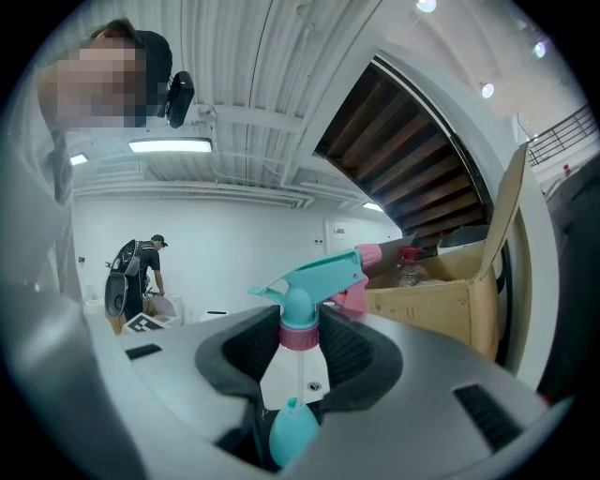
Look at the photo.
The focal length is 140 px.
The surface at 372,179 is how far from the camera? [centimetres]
Roughly 175cm from the viewpoint.
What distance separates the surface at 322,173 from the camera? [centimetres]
Estimated at 221cm.
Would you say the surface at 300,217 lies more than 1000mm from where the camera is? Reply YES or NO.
YES.
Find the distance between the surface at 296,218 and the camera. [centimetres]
Depth: 282cm.
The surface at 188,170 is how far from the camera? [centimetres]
Estimated at 196cm.
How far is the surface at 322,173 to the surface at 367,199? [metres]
Approximately 1.26m.
